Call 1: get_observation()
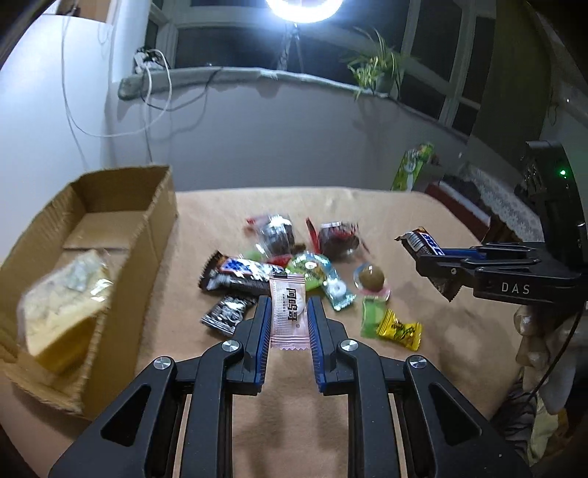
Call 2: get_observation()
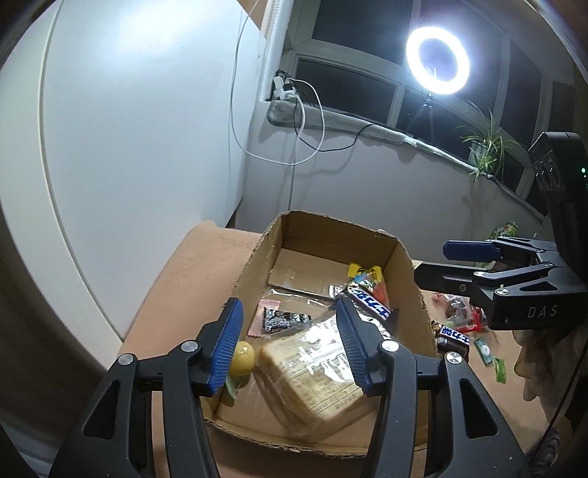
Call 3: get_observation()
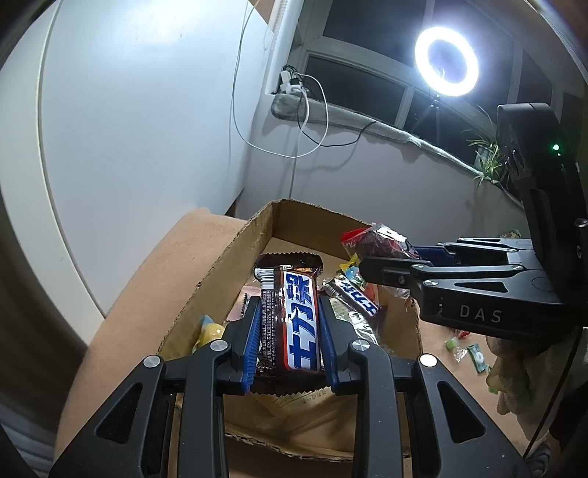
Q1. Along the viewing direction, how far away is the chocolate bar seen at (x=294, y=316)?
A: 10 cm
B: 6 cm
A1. A

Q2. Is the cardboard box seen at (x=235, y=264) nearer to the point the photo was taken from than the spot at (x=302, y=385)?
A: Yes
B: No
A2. B

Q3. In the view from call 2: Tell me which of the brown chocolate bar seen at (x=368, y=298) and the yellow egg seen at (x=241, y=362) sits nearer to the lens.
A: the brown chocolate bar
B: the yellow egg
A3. B

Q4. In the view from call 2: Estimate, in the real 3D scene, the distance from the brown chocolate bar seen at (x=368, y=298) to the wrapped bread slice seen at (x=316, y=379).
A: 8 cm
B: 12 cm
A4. B

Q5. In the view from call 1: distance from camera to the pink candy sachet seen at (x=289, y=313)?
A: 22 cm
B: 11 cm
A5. B

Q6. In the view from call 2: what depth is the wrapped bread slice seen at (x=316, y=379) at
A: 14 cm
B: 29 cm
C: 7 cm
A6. A

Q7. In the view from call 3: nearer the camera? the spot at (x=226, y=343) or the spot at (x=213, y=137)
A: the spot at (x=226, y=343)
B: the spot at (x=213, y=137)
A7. A

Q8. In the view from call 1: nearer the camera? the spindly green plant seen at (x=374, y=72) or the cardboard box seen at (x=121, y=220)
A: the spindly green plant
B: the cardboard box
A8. B

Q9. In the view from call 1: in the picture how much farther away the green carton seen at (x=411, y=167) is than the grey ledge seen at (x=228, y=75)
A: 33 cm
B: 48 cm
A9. A

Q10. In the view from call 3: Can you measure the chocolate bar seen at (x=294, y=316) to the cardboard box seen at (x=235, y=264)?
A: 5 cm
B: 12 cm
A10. B

